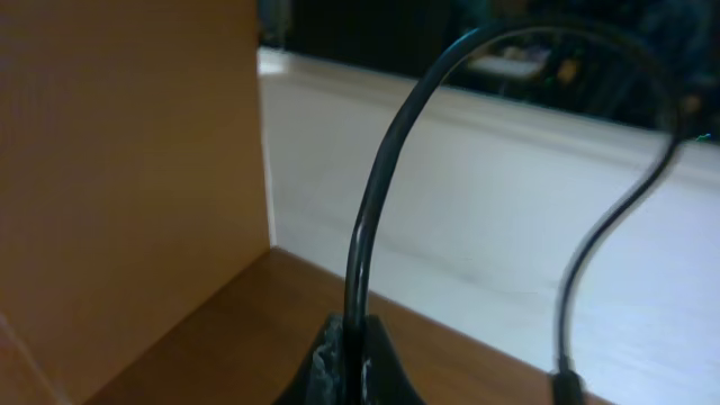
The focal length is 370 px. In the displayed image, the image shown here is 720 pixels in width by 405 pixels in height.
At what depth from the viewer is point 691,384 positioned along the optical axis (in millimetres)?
479

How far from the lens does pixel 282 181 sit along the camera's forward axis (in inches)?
27.09

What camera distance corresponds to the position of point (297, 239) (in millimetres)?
739

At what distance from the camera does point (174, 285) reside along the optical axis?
0.578m

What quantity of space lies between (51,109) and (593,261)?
2.115 feet

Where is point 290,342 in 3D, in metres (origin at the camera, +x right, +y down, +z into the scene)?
(-0.116, 0.228, 0.598)

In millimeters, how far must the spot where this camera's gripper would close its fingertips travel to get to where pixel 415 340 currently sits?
569

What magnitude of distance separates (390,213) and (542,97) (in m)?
0.273

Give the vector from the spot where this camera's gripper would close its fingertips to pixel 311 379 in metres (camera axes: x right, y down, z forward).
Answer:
(-0.008, -0.004, -0.033)

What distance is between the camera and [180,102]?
1.597ft

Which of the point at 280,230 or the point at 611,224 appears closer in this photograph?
the point at 611,224

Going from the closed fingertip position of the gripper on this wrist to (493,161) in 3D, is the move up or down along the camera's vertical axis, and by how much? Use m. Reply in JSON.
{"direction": "up", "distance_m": 0.089}

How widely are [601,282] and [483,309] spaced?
0.583 feet

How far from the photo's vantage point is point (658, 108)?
1.327ft

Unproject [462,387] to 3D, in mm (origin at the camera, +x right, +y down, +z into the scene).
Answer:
(155, 281, 555)

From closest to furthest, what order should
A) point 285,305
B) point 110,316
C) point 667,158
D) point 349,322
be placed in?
point 349,322
point 667,158
point 110,316
point 285,305

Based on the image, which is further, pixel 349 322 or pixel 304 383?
pixel 349 322

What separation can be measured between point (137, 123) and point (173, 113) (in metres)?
0.051

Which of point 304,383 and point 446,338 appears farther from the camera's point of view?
point 446,338

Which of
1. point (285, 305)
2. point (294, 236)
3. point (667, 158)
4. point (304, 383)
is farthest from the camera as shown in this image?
point (294, 236)

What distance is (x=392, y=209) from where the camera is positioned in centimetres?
59.3

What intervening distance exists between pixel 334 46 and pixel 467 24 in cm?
21.4

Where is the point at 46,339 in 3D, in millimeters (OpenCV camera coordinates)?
(-371, 160, 426)

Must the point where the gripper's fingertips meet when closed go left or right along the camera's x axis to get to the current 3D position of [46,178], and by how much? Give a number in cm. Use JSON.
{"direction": "left", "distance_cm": 32.6}

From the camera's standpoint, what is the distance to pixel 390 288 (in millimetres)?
673

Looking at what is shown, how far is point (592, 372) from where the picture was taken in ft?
1.785

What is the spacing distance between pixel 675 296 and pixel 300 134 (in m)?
0.566
